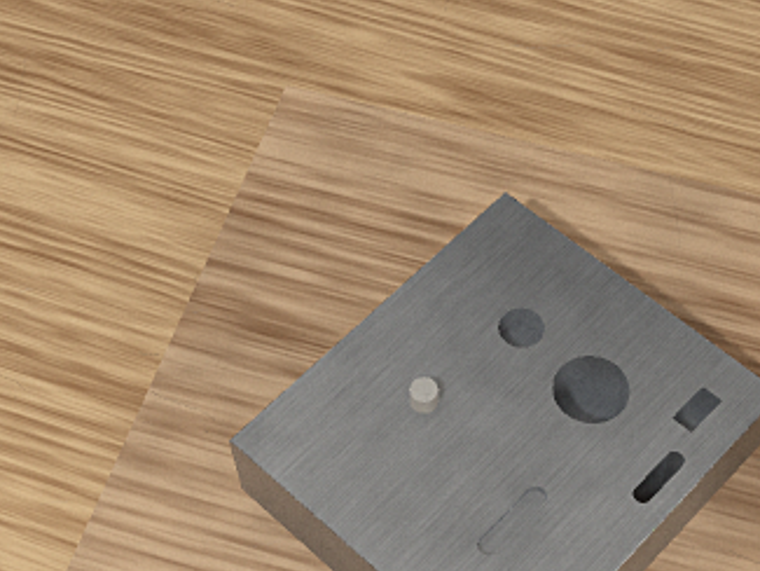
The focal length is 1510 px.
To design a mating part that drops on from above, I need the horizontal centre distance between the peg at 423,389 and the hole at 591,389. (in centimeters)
7.0cm

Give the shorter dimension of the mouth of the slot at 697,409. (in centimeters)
1.0cm

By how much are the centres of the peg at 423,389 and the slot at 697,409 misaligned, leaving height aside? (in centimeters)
11.2cm

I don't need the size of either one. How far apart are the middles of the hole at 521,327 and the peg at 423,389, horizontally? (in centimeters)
5.5cm

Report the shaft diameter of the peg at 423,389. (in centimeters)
1.2cm

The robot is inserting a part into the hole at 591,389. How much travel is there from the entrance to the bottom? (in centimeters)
3.1cm

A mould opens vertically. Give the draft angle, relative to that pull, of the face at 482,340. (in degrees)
90 degrees

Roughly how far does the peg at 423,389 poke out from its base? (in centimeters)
1.0cm

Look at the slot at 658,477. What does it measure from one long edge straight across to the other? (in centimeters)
0.8cm

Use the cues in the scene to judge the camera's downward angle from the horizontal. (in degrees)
57 degrees

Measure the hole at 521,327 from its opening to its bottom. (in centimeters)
1.4cm

